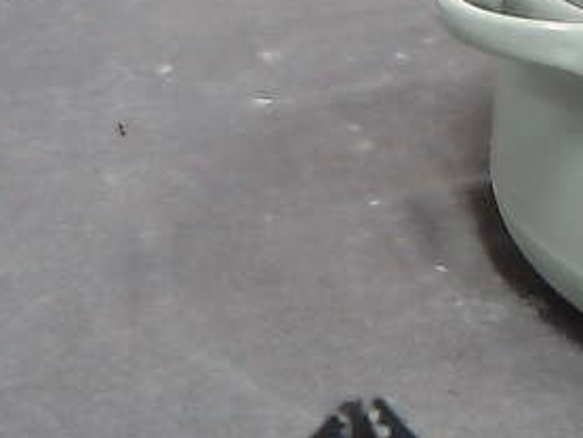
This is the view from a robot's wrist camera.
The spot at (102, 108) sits 21 in from the camera.
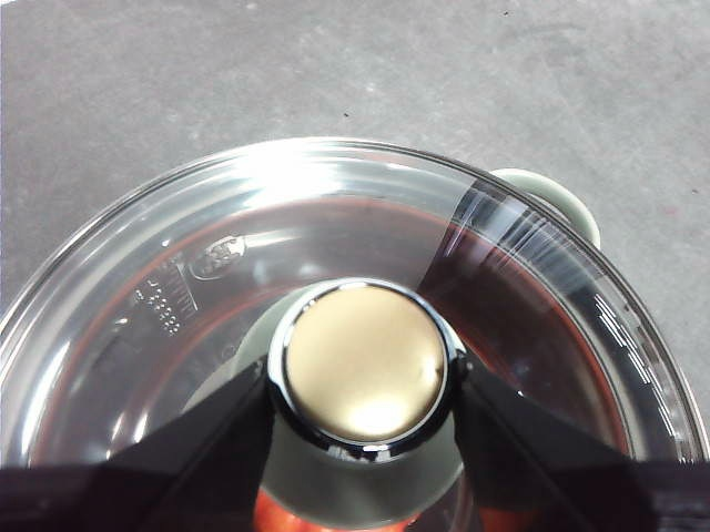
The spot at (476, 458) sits 4 in from the camera.
